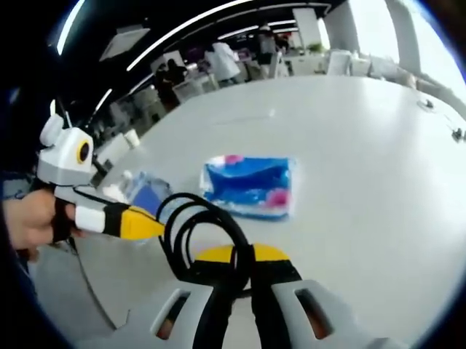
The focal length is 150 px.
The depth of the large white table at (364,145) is 214 mm.
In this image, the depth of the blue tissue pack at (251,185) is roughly 214 mm.
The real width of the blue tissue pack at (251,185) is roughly 132 mm.
